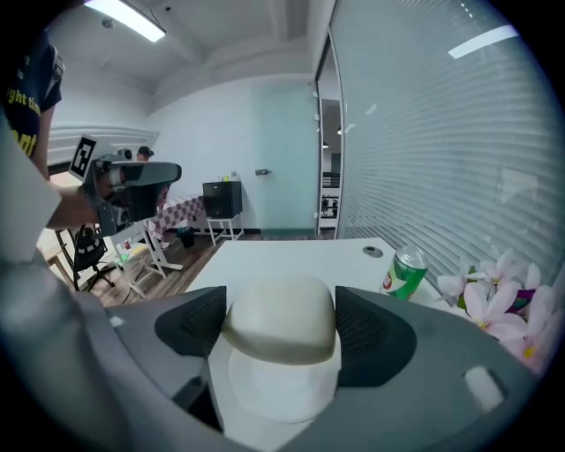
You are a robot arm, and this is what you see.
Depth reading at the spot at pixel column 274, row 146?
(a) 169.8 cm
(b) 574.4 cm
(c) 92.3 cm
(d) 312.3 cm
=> a
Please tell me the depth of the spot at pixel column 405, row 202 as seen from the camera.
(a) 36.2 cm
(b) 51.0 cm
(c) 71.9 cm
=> a
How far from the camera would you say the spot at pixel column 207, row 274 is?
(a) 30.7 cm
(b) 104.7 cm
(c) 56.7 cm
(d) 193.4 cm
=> a
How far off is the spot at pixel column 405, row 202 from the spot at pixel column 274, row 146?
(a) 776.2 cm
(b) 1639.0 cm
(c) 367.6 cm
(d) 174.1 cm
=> d
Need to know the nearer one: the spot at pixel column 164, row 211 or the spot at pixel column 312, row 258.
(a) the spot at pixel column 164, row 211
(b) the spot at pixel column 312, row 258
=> b
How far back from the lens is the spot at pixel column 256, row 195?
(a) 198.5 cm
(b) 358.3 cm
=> a
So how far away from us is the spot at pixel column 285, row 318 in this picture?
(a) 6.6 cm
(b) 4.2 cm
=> a
